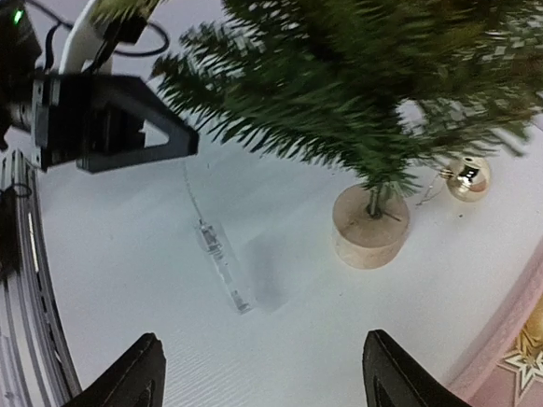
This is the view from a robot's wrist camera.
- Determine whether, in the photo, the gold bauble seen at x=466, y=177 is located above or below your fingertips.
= above
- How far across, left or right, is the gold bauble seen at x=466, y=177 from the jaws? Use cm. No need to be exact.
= right by 22
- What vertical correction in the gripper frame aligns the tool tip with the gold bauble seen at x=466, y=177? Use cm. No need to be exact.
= down by 4
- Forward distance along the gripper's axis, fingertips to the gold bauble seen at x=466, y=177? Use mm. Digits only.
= 214
